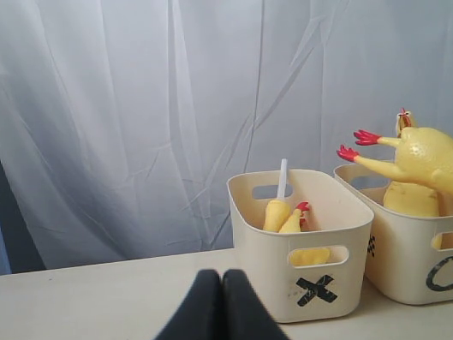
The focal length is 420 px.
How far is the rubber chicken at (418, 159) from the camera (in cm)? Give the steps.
Physical size ≈ 7.6 cm
Edges: (412, 183), (428, 127)
Size in the image = √((428 - 412)² + (183 - 127)²) = 58 px
Depth = focal length · physical size / size in the image = 420 · 7.6 / 58 = 55.0 cm
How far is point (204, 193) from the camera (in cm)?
90.4
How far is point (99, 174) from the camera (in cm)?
89.7
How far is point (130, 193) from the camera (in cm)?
90.6
